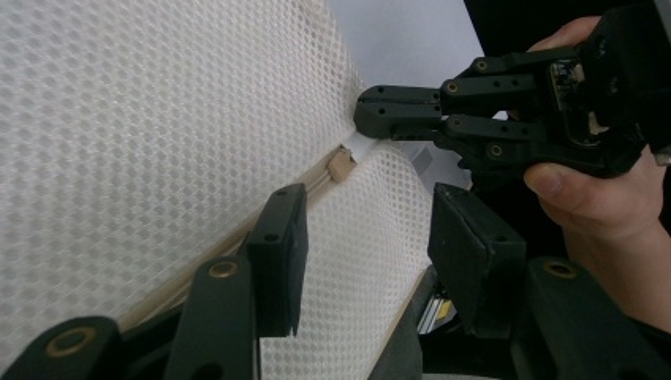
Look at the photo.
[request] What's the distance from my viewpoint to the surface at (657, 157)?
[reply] 13.2 cm
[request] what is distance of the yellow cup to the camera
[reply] I can't tell, because I don't see any yellow cup.
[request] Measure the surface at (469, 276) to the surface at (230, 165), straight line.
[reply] 8.9 cm
